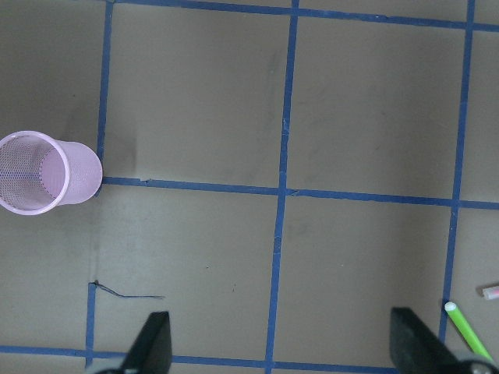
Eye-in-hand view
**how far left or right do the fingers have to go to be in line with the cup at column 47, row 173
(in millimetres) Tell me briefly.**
Approximately 281 millimeters to the left.

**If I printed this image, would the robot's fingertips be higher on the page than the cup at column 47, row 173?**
No.

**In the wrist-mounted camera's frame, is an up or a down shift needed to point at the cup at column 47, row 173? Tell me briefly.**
Up from the camera's view.

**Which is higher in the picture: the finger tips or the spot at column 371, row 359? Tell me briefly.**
The finger tips are higher in the picture.

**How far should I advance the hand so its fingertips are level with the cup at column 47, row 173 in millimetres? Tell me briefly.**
The cup at column 47, row 173: 322 millimeters.

